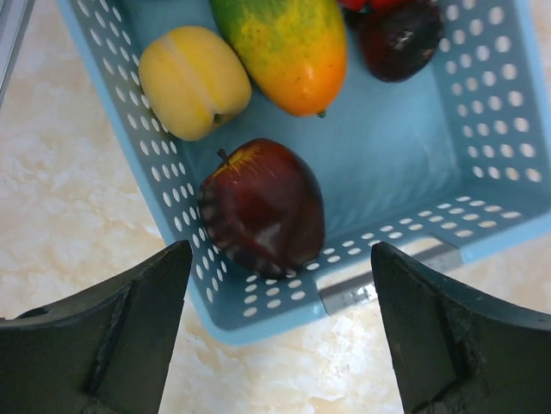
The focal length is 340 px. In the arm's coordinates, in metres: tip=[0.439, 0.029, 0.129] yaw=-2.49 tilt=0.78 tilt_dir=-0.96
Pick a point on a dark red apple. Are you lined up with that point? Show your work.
Dark red apple: pixel (263, 207)
Going straight down, the gripper lands at: (280, 236)
Offset right in the picture: about -0.010 m
Offset up in the picture: about 0.016 m
Picture right, in the arm's axes = (cos(yaw), sin(yaw)) = (cos(-2.49), sin(-2.49)) = (-0.795, -0.606)
Picture up, in the arm's axes = (-sin(yaw), cos(yaw)) = (0.606, -0.795)
Move = offset right * picture right + offset up * picture up = -0.010 * (-0.795, -0.606) + 0.016 * (0.606, -0.795) = (0.018, -0.007) m
Target = tip + move = (0.439, 0.029) + (0.018, -0.007) = (0.457, 0.022) m
Distance to move = sqrt(0.018^2 + (-0.007)^2) = 0.019 m
Lined up (within 0.02 m)? 0.019 < 0.02, so yes
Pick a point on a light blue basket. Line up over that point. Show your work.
Light blue basket: pixel (483, 112)
Going straight down, the gripper lands at: (280, 236)
Offset right in the picture: about 0.125 m
Offset up in the picture: about 0.071 m
Picture right, in the arm's axes = (cos(yaw), sin(yaw)) = (cos(-2.49), sin(-2.49)) = (-0.795, -0.606)
Picture up, in the arm's axes = (-sin(yaw), cos(yaw)) = (0.606, -0.795)
Move = offset right * picture right + offset up * picture up = 0.125 * (-0.795, -0.606) + 0.071 * (0.606, -0.795) = (-0.056, -0.132) m
Target = tip + move = (0.439, 0.029) + (-0.056, -0.132) = (0.383, -0.103) m
Distance to move = sqrt((-0.056)^2 + (-0.132)^2) = 0.143 m
Lined up already (within 0.02 m)? 0.143 >= 0.02, so no
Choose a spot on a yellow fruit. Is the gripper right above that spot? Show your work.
Yellow fruit: pixel (195, 82)
Going straight down, the gripper lands at: (280, 236)
Offset right in the picture: about -0.047 m
Offset up in the picture: about 0.085 m
Picture right, in the arm's axes = (cos(yaw), sin(yaw)) = (cos(-2.49), sin(-2.49)) = (-0.795, -0.606)
Picture up, in the arm's axes = (-sin(yaw), cos(yaw)) = (0.606, -0.795)
Move = offset right * picture right + offset up * picture up = -0.047 * (-0.795, -0.606) + 0.085 * (0.606, -0.795) = (0.089, -0.039) m
Target = tip + move = (0.439, 0.029) + (0.089, -0.039) = (0.528, -0.010) m
Distance to move = sqrt(0.089^2 + (-0.039)^2) = 0.097 m
Lined up (within 0.02 m)? 0.097 >= 0.02, so no
